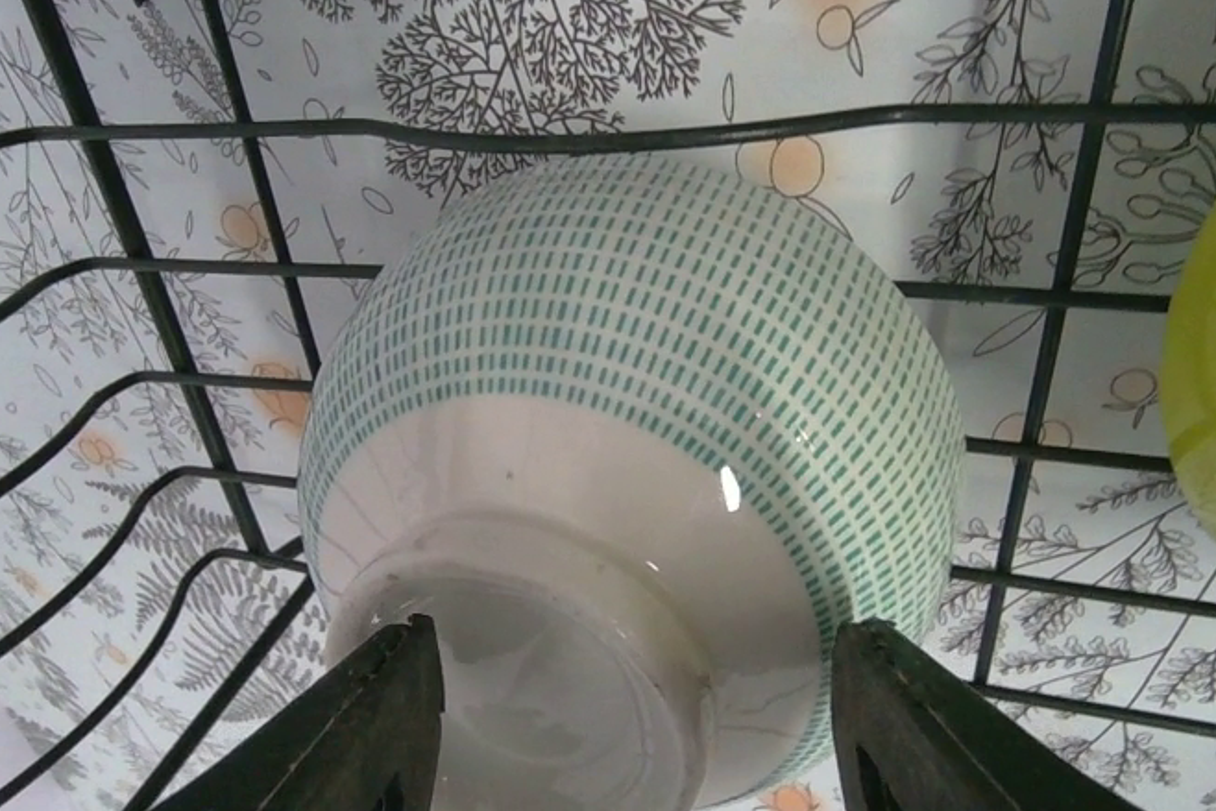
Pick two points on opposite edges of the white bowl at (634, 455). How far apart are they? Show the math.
True size ≈ 9.6 cm
Opposite edges: (300, 486), (958, 486)
Size in the image = 958 - 300 = 658 px
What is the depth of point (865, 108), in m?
0.13
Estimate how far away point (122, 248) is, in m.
0.19
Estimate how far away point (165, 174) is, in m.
0.18
